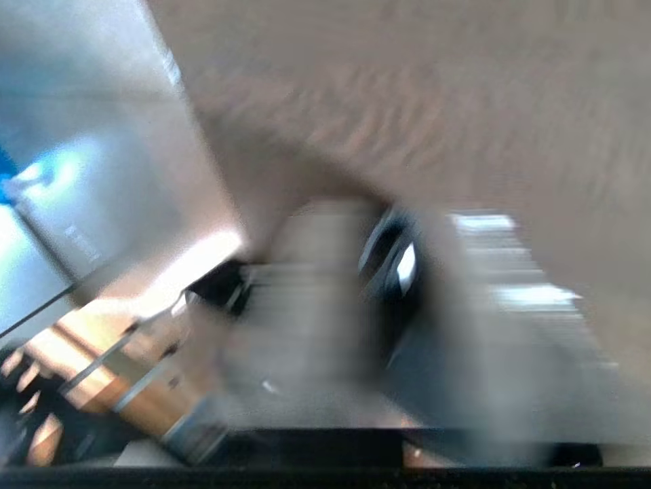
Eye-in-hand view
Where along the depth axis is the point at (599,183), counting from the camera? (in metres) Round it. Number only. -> 0.36
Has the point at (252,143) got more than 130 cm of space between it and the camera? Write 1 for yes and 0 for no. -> 0
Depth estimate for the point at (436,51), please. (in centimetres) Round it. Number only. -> 39
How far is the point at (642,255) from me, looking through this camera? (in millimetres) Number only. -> 369
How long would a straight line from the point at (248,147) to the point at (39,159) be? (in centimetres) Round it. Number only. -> 95
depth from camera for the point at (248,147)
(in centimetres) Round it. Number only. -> 65
